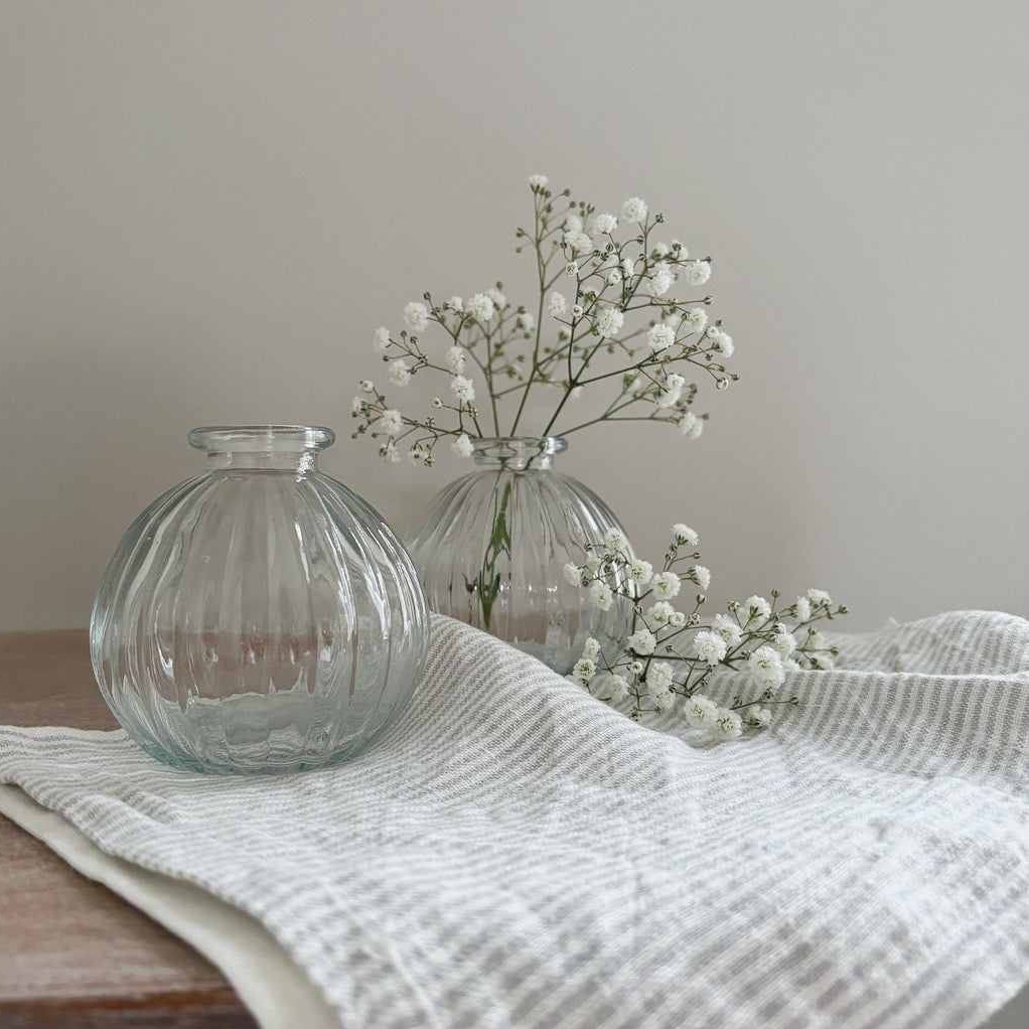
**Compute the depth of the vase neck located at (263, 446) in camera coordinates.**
approximately 48.5cm

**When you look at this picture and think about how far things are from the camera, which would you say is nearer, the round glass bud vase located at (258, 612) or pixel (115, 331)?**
the round glass bud vase located at (258, 612)

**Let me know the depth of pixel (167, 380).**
approximately 68.1cm

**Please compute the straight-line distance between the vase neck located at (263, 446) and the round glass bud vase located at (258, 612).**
approximately 5.1cm

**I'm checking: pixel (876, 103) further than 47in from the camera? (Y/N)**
N

